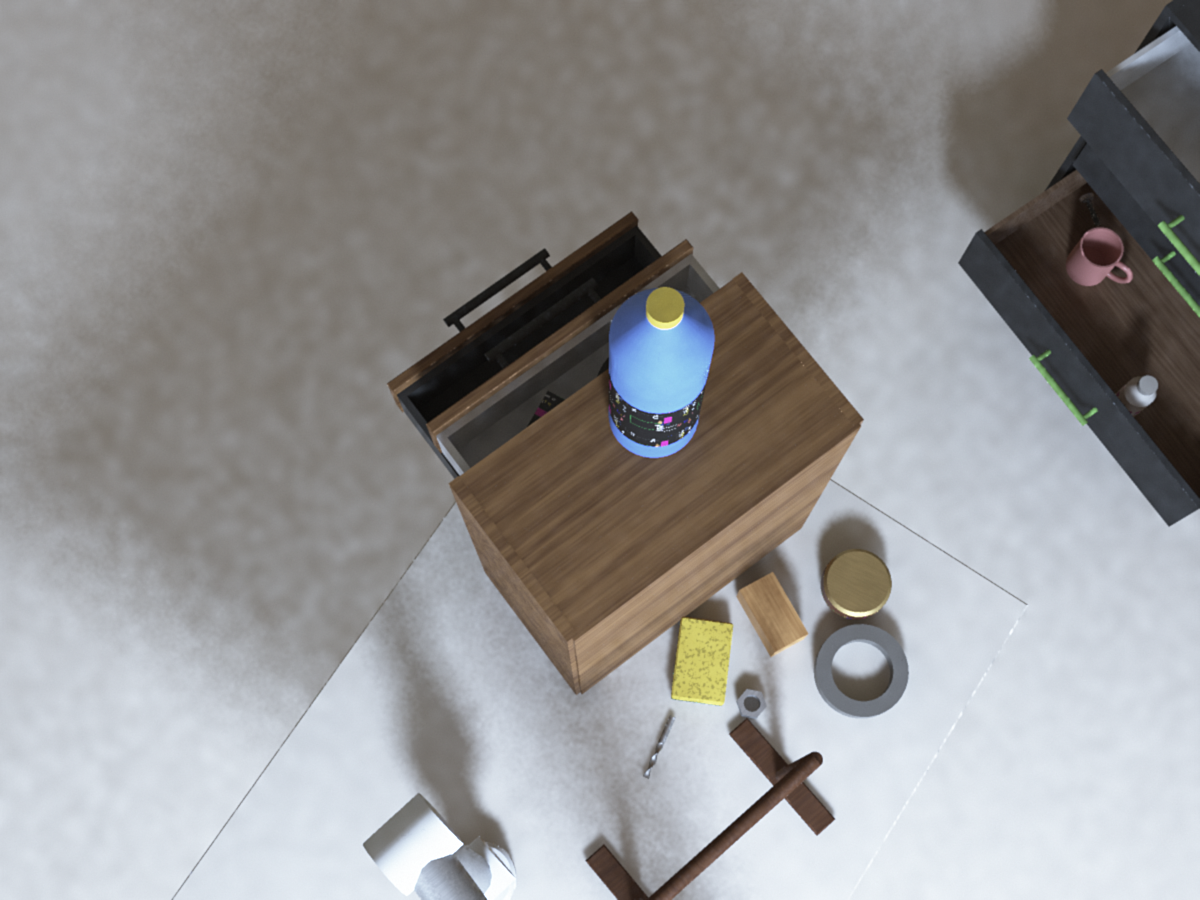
Please tell me the depth of the can near <856, 584> as seen from the camera.
(1) 9.19 m (2) 1.96 m (3) 4.24 m (4) 19.92 m
(2)
Give me the depth of the block near <772, 614>.
(1) 1.93 m (2) 4.15 m
(1)
Give me the depth of the nut near <758, 697>.
(1) 6.24 m (2) 1.94 m (3) 3.48 m
(2)
Depth of the spot at pixel <50, 238> from the viewer?
(1) 2.92 m (2) 1.39 m
(1)
